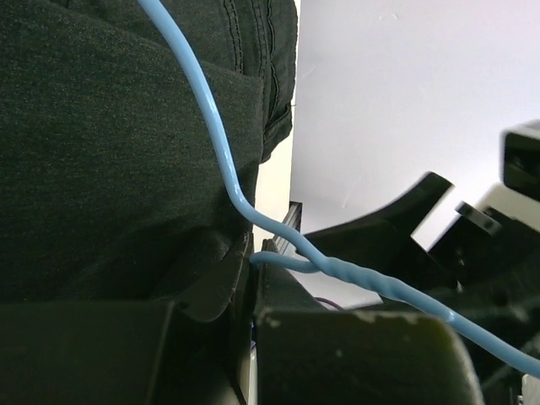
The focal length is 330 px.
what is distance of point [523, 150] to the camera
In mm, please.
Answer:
209 millimetres.
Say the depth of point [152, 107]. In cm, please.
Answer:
Close to 13.0 centimetres.
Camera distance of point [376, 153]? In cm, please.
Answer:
Close to 64.6 centimetres.
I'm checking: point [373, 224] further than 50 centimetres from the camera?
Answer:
no
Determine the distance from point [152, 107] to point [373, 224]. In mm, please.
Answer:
About 172 millimetres.
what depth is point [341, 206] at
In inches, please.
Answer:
I'd say 28.7 inches.
